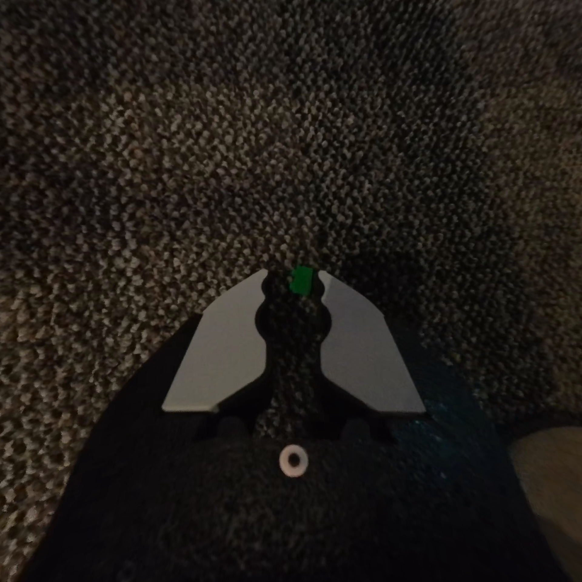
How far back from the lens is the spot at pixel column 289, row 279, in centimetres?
14.8 centimeters
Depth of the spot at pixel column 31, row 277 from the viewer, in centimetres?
12.6 centimeters
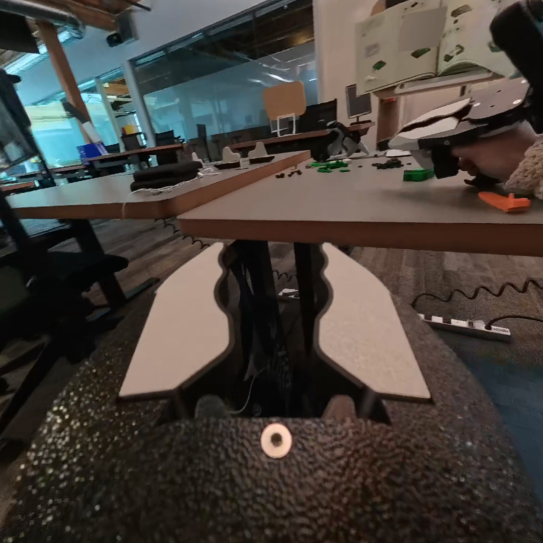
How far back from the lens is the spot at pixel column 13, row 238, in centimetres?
43.5 centimeters
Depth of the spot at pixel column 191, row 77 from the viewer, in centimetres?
450.8 centimeters
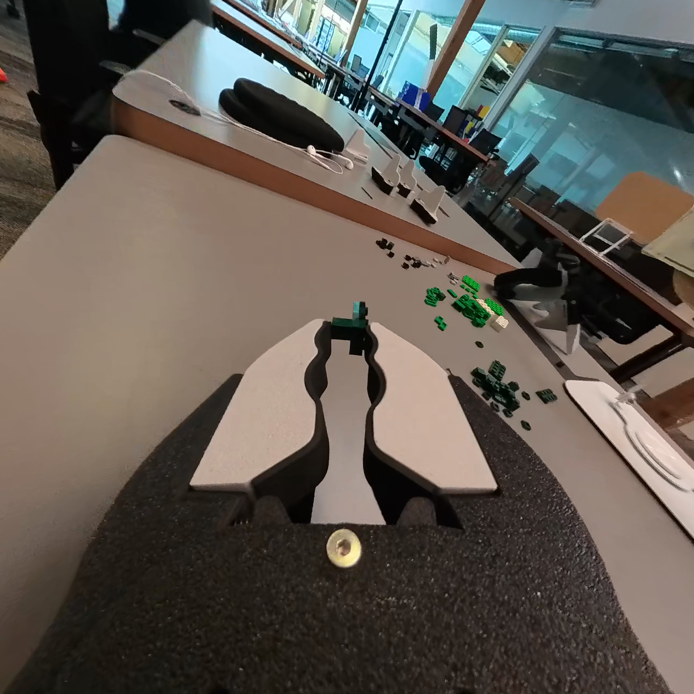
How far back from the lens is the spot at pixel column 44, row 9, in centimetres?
37.8 centimeters
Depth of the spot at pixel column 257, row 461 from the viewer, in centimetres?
6.7 centimeters
